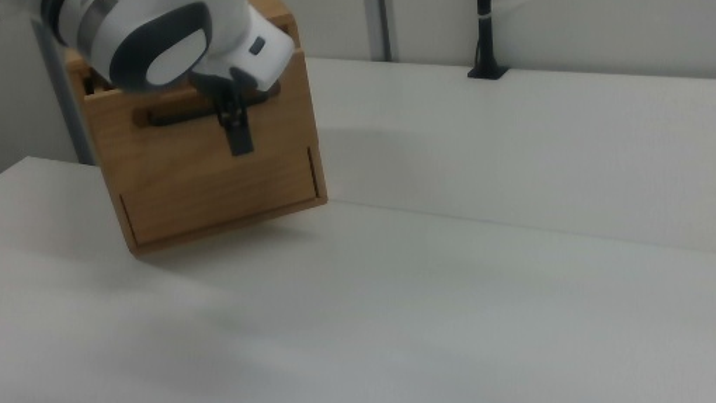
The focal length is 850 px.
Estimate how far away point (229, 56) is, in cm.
88.1
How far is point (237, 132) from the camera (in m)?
0.982
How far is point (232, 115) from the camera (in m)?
0.977
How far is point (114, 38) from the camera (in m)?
0.765
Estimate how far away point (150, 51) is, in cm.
77.3
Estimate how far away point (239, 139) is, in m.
0.993
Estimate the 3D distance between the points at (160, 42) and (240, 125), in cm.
20.8
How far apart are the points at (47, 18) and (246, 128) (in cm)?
25.0
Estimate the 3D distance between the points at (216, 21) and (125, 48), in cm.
10.7
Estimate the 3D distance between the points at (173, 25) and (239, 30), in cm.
10.7
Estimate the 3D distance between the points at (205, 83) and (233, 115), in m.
0.053
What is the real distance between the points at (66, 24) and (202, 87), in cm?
19.2
